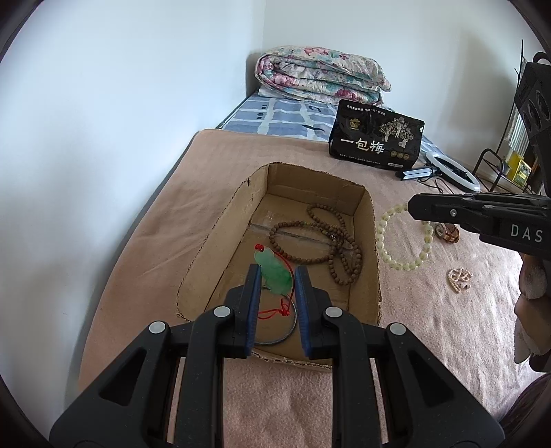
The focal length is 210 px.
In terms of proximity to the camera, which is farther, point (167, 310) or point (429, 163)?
point (429, 163)

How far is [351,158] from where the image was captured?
0.491 meters

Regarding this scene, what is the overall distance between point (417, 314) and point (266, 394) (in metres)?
0.214

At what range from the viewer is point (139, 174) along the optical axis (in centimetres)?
30.3

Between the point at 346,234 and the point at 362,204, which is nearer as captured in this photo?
the point at 346,234

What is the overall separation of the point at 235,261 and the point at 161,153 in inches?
10.82

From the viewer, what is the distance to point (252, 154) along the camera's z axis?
0.471 meters

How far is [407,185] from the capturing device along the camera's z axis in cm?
44.8

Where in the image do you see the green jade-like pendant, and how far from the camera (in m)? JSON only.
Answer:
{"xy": [274, 272], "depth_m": 0.121}

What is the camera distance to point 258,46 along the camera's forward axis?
3.359ft

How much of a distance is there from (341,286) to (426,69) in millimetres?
1890

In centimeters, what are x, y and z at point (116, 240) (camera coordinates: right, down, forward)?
(-24.5, 3.6, 25.7)

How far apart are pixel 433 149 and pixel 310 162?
75.5 cm

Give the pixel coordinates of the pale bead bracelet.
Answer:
(401, 241)

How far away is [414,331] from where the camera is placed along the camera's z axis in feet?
0.656

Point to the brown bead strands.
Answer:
(331, 241)

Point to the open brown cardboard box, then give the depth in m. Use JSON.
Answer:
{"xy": [371, 248], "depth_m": 0.230}

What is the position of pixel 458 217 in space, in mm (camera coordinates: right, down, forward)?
(120, 0, 101)

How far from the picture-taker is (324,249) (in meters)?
0.284

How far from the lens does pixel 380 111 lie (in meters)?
0.407
